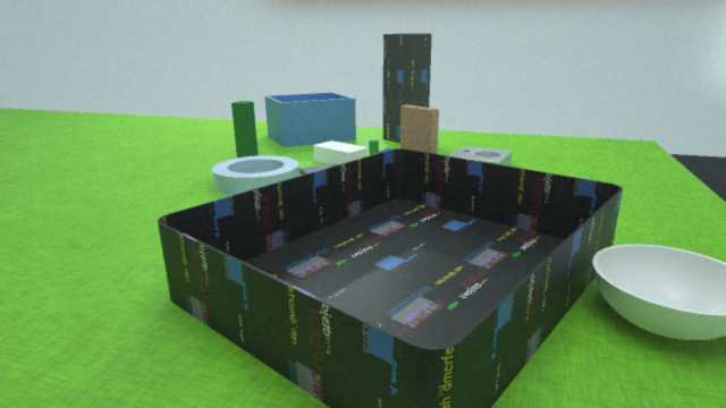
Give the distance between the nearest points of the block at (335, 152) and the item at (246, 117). 93mm
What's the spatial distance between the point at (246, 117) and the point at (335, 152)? 149mm
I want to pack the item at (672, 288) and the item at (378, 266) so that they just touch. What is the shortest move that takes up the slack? 5mm
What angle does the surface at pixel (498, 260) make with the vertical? 90 degrees
